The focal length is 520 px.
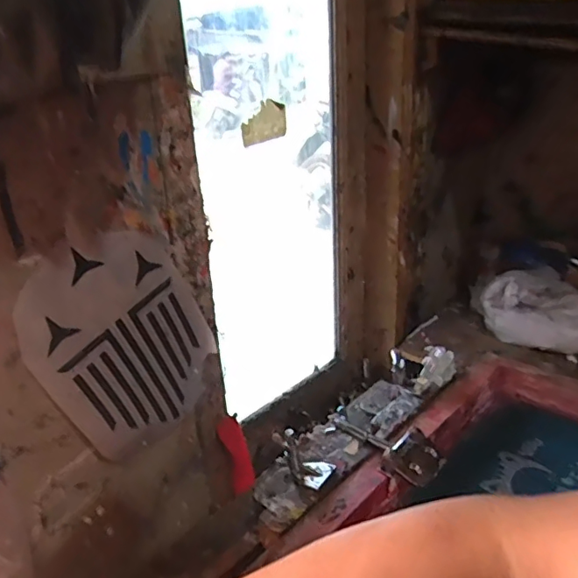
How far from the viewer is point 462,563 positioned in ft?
0.676

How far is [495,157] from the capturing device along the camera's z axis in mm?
950

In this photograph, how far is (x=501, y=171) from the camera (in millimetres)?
962

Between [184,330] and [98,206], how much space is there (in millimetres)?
148

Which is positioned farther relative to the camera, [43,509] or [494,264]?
[494,264]

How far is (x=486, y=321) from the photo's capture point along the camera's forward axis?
2.746ft

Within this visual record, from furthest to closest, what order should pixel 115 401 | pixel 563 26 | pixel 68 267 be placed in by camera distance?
pixel 563 26 > pixel 115 401 > pixel 68 267

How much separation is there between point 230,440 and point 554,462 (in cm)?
34.3

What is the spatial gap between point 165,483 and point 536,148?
2.624 feet

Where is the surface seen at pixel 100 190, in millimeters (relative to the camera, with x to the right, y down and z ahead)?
(-156, -82, 424)

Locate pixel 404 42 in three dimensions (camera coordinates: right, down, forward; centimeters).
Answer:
(15.6, -33.6, 72.1)

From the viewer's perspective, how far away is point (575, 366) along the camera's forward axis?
0.726 metres

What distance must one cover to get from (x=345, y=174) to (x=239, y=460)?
462 mm

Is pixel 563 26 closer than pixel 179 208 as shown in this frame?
No

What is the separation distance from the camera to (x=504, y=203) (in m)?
0.988

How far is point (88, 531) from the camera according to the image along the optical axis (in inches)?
19.21

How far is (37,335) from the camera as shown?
0.405 m

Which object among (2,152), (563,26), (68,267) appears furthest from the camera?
(563,26)

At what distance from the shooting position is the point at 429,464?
0.506 m

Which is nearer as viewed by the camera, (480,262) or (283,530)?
(283,530)

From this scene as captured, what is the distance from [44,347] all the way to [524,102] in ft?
2.671

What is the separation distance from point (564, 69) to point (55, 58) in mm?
800

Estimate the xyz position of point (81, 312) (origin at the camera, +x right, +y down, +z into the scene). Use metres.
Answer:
(-0.174, 0.019, 0.429)
